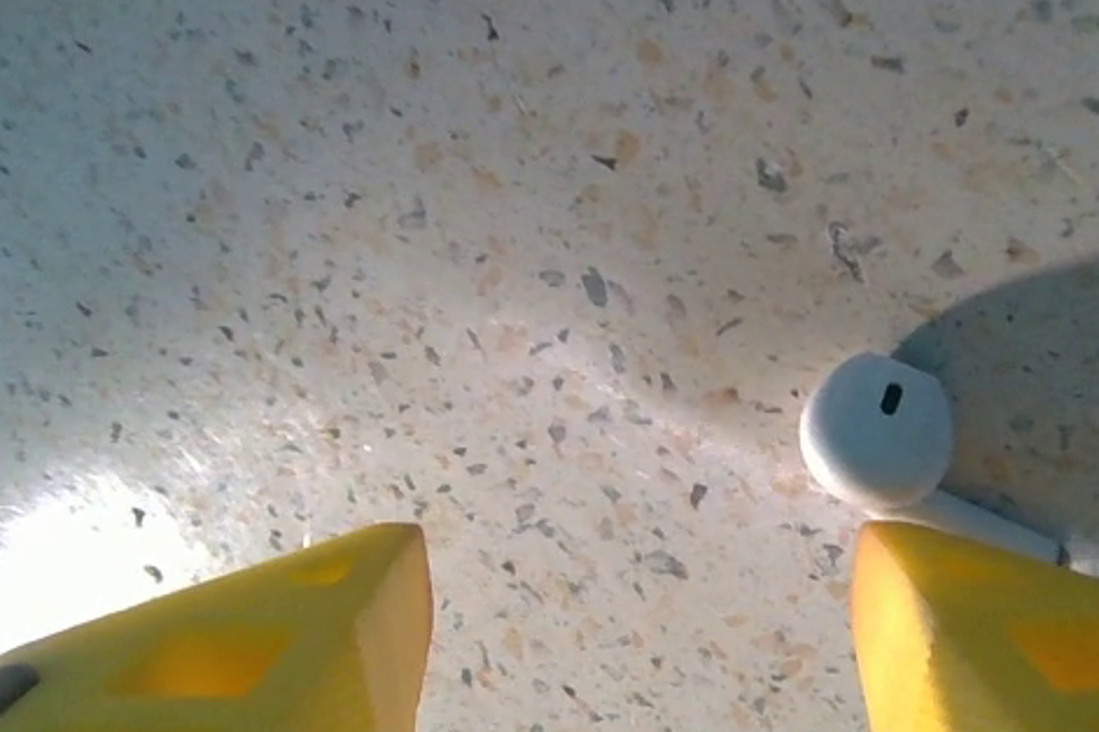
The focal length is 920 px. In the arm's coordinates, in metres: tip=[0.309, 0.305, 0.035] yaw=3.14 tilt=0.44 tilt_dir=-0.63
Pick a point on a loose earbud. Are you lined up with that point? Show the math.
Loose earbud: at (880, 434)
Going straight down, the gripper lands at: (706, 468)
Gap right in the picture ≈ 0.021 m
Gap up in the picture ≈ 0.011 m
Picture right, in the arm's axes = (cos(yaw), sin(yaw)) = (cos(3.14), sin(3.14)) = (-1.000, 0.002)
Picture up, in the arm's axes = (-sin(yaw), cos(yaw)) = (-0.002, -1.000)
Move = gap right · picture right + gap up · picture up = 0.021 · (-1.000, 0.002) + 0.011 · (-0.002, -1.000) = (-0.021, -0.011) m
Goal = tip + move = (0.309, 0.305) + (-0.021, -0.011) = (0.288, 0.294) m
Distance to move = √((-0.021)² + (-0.011)²) = 0.024 m
Lined up (within 0.02 m)? 0.024 ≥ 0.02, so no
